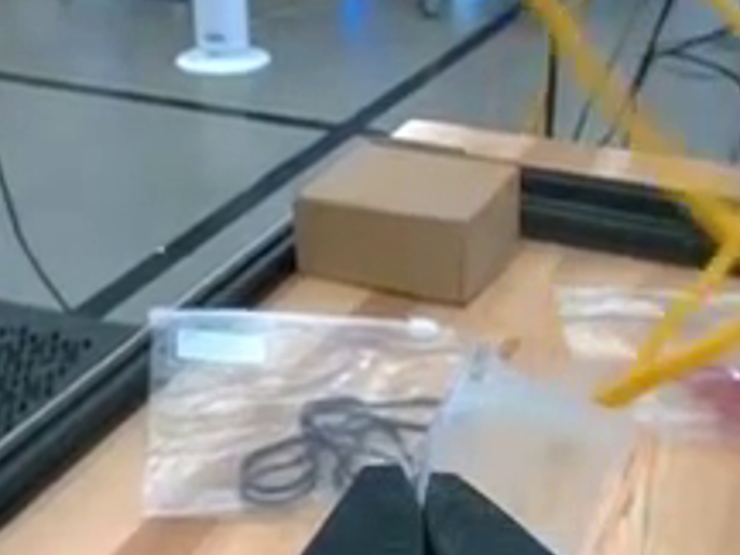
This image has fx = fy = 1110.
point column 162, row 125 vs point column 101, row 299 farther:
point column 162, row 125
point column 1, row 8 vs point column 142, row 104 farther:
point column 1, row 8
Euclidean distance point column 488, row 42 to point column 1, row 8:
2.02 meters
measured depth of point column 388, row 73:
3.72 meters
camera-to-point column 488, row 42 distance:
3.99 meters
point column 467, row 90 distance from viewpoint:
3.52 meters
